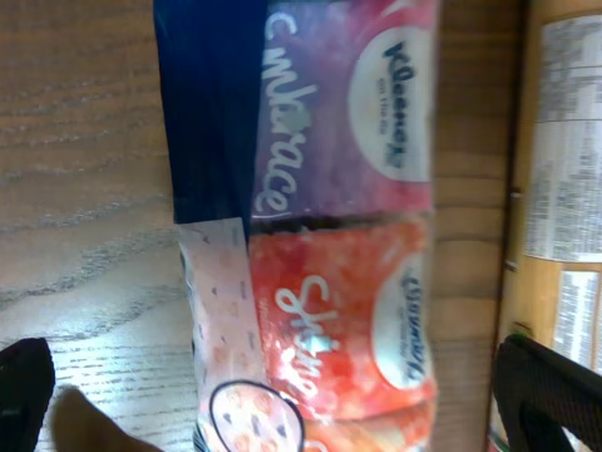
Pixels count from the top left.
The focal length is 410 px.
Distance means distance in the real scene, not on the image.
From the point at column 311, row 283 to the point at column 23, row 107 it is 4.9 inches.
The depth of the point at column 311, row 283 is 3.9 inches.
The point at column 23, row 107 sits 5.5 inches from the camera.
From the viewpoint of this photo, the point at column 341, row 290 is 4.0 inches away.
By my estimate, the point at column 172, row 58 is 3.8 inches from the camera.
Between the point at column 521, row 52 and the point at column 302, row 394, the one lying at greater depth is the point at column 521, row 52.
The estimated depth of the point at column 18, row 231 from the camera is 5.7 inches.
